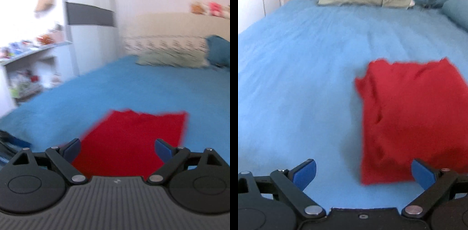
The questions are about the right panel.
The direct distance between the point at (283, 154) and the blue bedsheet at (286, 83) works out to 16.2cm.
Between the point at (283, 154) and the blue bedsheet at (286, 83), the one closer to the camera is the point at (283, 154).
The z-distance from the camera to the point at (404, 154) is 18.3cm.
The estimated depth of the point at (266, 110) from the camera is 25.8cm.
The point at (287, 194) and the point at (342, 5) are 110.0cm apart.
